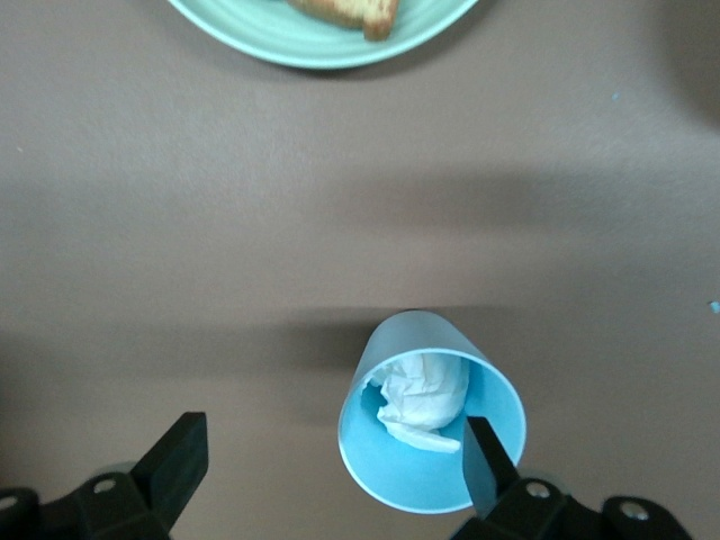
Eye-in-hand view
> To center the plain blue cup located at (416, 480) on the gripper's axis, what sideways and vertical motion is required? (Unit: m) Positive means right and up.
0.03, -0.04
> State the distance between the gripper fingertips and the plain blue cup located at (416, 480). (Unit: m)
0.06
